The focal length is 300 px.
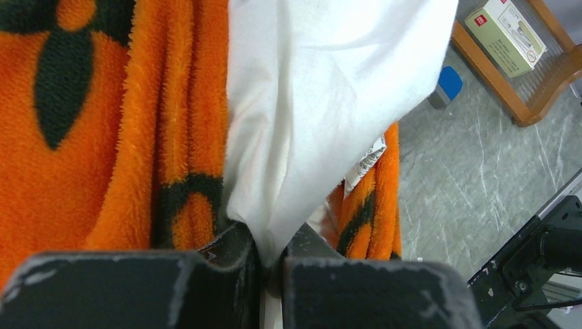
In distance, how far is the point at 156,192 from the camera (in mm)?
107

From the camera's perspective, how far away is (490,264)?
1.408ft

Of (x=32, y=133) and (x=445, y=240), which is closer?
(x=32, y=133)

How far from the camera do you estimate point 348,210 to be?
0.509 ft

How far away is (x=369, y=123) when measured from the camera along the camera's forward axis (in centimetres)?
10.2

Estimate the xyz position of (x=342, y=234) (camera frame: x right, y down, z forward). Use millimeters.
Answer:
(27, 35, 154)

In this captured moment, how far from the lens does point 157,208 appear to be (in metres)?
0.106

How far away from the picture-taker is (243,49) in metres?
0.114

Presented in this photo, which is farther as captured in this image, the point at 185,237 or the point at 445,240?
the point at 445,240

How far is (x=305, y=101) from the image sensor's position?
0.103m

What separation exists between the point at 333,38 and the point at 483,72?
0.429 metres

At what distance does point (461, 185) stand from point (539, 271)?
184 mm

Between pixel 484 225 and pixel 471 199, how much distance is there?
44mm

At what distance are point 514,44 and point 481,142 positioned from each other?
139mm

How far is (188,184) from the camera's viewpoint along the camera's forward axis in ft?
0.351

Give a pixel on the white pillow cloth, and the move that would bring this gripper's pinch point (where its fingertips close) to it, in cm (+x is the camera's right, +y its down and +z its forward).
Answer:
(329, 89), offset (2.0, -4.4, -4.5)

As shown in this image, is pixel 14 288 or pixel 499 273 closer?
pixel 14 288

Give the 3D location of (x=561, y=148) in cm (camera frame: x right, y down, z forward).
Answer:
(45.6, -3.0, 49.2)
